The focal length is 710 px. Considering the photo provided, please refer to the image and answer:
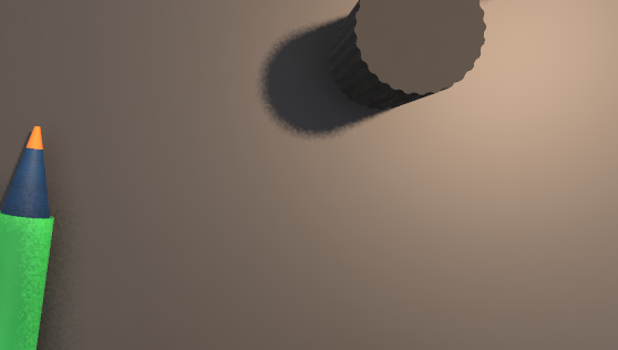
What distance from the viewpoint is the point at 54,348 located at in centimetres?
12.6

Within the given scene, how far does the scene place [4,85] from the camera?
0.409ft

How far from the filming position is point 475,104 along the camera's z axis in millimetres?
133

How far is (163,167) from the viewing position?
5.02 inches

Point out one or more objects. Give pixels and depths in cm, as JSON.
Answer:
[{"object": "cap", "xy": [408, 37], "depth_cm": 10.2}]

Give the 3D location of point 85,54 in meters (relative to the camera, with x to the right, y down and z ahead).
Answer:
(-0.040, -0.022, 0.126)

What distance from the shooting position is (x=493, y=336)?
5.27 inches

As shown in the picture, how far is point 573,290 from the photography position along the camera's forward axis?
0.443 ft

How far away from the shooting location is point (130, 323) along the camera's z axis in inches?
5.02

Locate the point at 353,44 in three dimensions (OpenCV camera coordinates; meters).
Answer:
(0.006, -0.019, 0.103)

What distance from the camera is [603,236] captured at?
0.444 ft
